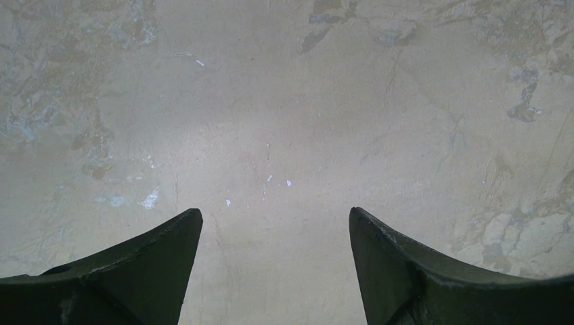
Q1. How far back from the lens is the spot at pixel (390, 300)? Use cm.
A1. 9.4

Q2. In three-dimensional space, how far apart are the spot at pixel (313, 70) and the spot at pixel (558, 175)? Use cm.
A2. 31.1

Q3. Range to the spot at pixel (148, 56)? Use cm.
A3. 29.8

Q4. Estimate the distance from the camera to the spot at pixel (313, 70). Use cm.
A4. 30.6

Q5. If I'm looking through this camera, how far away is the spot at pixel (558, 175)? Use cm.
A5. 33.5

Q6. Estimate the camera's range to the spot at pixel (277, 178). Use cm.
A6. 32.7

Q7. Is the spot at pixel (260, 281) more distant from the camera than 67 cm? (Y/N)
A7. N.

